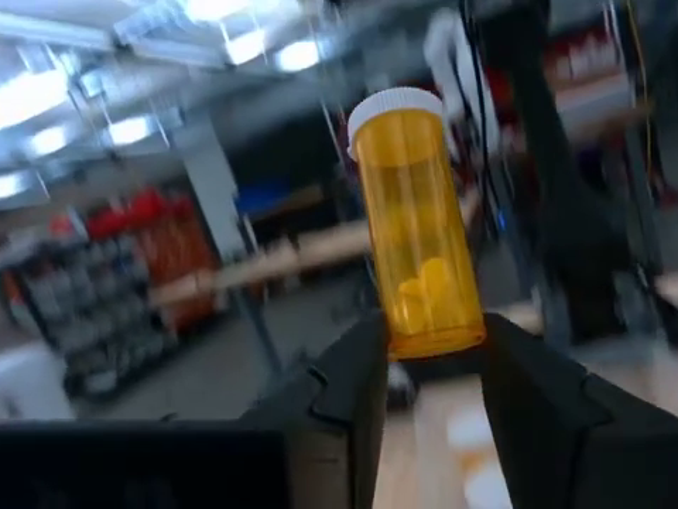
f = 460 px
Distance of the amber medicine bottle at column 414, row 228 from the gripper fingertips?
approximately 2.7 cm
